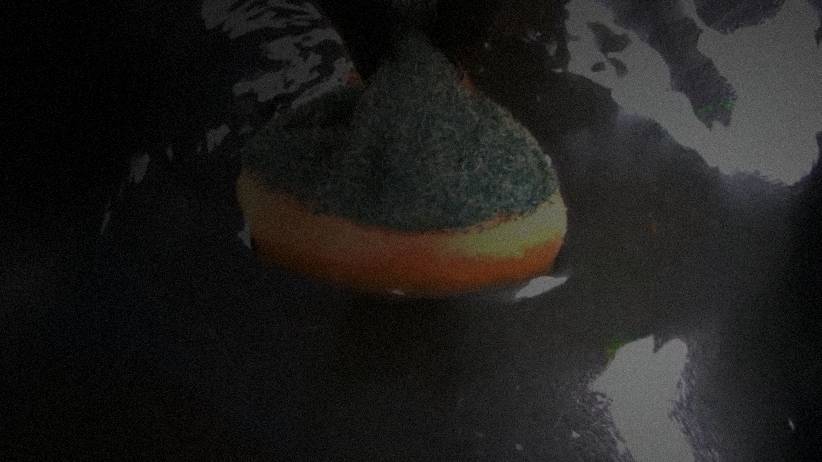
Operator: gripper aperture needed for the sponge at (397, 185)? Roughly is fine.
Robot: 0.05m.
